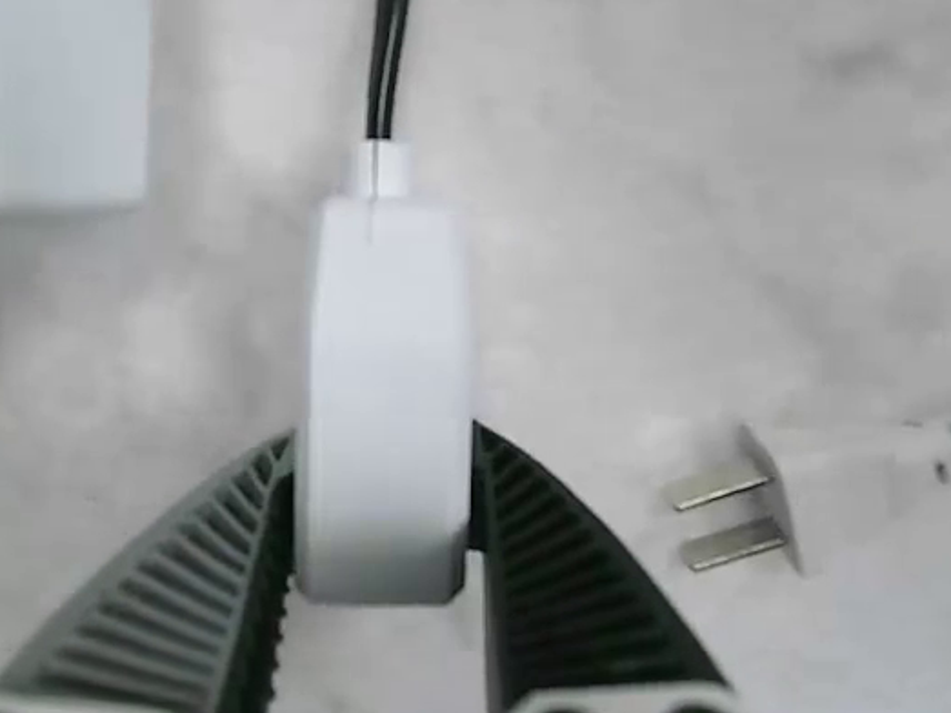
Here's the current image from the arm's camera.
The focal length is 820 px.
The real-world distance between the white plug located at 386,359 and the loose two-prong plug located at 844,493 is approximately 3.0 inches.
Measured from the camera, the closer of the white block and the loose two-prong plug located at 844,493 is the white block.
The longest visible dimension of the white plug located at 386,359 is 2.3 inches.
Width-wise, the white plug located at 386,359 comes in at 0.8 inches.
